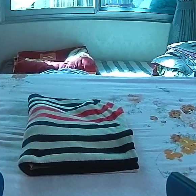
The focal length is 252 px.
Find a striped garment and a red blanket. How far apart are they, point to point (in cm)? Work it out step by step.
Striped garment: pixel (79, 136), depth ≈ 49.5 cm
Red blanket: pixel (55, 59), depth ≈ 201.9 cm
Difference across the image ≈ 54.9 cm
Depth difference = 201.9 − 49.5 = 152.4 cm
Total distance = √(difference across the image² + depth difference²) = √(54.9² + 152.4²) = 162.0 cm
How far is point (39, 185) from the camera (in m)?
0.421
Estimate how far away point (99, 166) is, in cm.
45.5
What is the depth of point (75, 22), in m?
2.188
